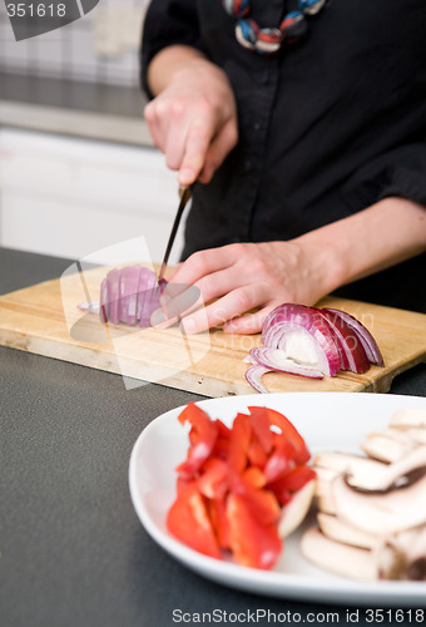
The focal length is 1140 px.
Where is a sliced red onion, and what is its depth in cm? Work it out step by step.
Position in the image: (302, 337)
Endpoints: (270, 314), (340, 365)
Span in pixels = sqrt((340 - 270)^2 + (365 - 314)^2) = 87 px
Physical span ≈ 7.4 cm
Depth = focal length * physical span / span in pixels = 1140 * 7.4 / 87 = 97.0 cm
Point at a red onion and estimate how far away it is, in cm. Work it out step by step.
Position in the image: (311, 344)
Endpoints: (251, 350), (374, 340)
Span in pixels = sqrt((374 - 251)^2 + (350 - 340)^2) = 123 px
Physical span ≈ 10.5 cm
Depth = focal length * physical span / span in pixels = 1140 * 10.5 / 123 = 97.3 cm
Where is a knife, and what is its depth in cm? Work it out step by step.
Position in the image: (174, 228)
Endpoints: (158, 284), (189, 186)
Span in pixels = sqrt((189 - 158)^2 + (284 - 186)^2) = 103 px
Physical span ≈ 10.6 cm
Depth = focal length * physical span / span in pixels = 1140 * 10.6 / 103 = 117.3 cm
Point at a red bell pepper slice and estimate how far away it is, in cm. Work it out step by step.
Position in the image: (192, 522)
Endpoints: (181, 487), (209, 556)
Span in pixels = sqrt((209 - 181)^2 + (556 - 487)^2) = 74 px
Physical span ≈ 4.5 cm
Depth = focal length * physical span / span in pixels = 1140 * 4.5 / 74 = 69.3 cm
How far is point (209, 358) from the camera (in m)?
0.99
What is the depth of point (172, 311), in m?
1.06
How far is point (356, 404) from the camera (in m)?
0.83
